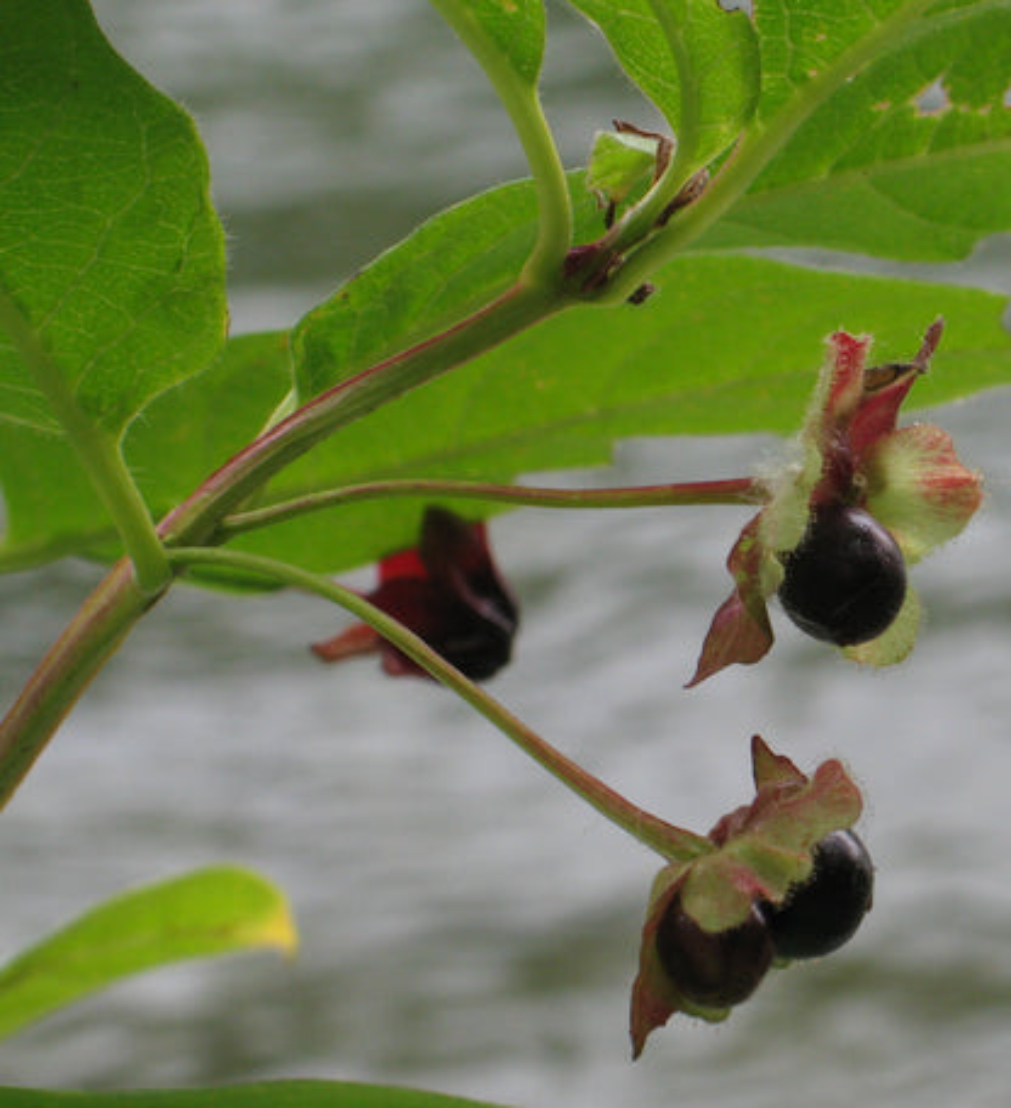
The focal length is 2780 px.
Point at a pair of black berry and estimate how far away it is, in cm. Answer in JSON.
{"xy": [769, 929], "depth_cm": 17.1}
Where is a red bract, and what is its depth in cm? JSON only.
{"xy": [851, 482], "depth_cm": 16.9}
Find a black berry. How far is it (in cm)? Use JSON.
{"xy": [844, 577], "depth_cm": 16.2}
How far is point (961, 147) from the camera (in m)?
0.188
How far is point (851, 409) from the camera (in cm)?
16.9
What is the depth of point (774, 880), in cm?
16.9
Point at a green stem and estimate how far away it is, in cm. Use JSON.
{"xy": [465, 693], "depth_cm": 16.4}
